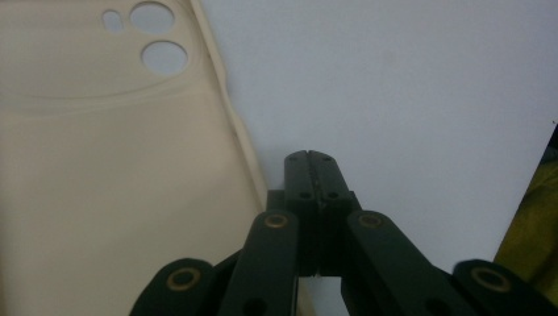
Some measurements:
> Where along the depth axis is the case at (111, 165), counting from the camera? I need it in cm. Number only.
8.5
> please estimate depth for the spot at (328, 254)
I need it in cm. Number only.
7.5
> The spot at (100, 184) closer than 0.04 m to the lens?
No.
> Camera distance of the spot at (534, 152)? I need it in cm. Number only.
16.5
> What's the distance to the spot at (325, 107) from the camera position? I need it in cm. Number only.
13.5
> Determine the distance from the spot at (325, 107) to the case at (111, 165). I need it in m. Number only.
0.091
